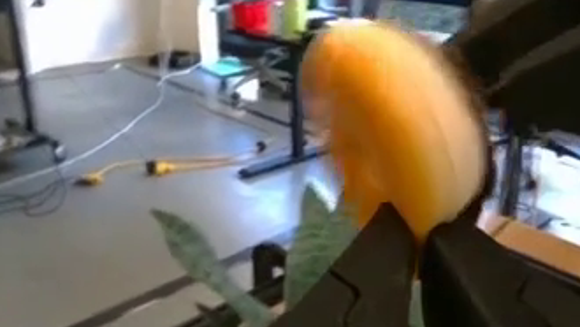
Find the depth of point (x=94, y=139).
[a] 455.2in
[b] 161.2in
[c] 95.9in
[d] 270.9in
b
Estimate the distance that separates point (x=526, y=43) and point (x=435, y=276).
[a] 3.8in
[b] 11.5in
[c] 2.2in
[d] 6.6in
a
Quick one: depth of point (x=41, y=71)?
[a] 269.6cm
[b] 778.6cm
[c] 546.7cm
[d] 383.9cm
c
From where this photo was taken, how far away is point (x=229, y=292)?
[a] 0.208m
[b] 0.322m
b
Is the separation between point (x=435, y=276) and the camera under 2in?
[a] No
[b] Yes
a
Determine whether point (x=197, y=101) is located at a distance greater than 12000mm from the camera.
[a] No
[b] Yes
a
